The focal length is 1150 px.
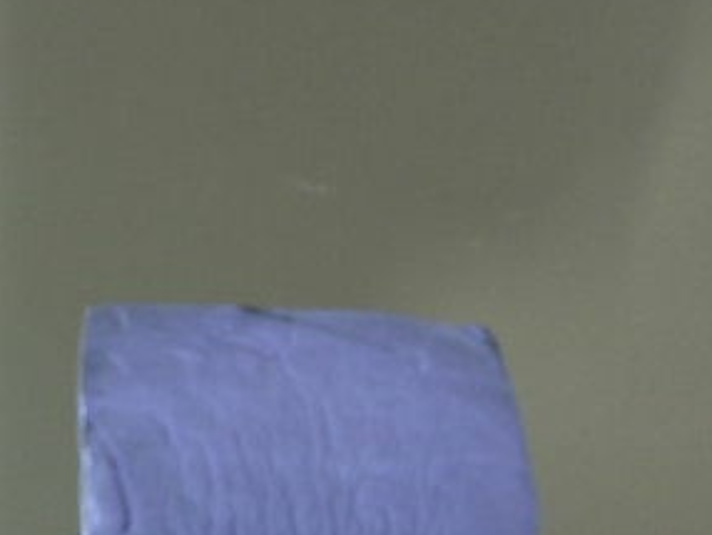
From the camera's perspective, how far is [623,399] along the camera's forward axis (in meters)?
0.29

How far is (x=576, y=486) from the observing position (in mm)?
300

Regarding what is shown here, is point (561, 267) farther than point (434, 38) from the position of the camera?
Yes

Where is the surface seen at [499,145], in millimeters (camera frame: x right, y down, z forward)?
(30, -26, 251)

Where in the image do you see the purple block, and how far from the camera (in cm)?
[302, 531], 14.8 cm

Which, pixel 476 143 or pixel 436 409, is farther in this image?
pixel 476 143

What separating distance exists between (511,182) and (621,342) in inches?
2.00

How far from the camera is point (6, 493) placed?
28.6cm

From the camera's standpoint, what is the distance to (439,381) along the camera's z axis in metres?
0.17

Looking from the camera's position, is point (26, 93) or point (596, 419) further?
point (596, 419)

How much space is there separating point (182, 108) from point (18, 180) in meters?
0.04

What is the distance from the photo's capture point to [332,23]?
233 mm

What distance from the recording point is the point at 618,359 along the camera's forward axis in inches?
11.09

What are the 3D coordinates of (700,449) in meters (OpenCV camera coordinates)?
(0.083, 0.044, 0.297)

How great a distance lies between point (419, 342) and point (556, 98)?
9.2 cm

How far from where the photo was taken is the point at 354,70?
238 millimetres

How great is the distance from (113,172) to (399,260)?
2.64 inches

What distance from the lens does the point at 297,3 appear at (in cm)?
23.0
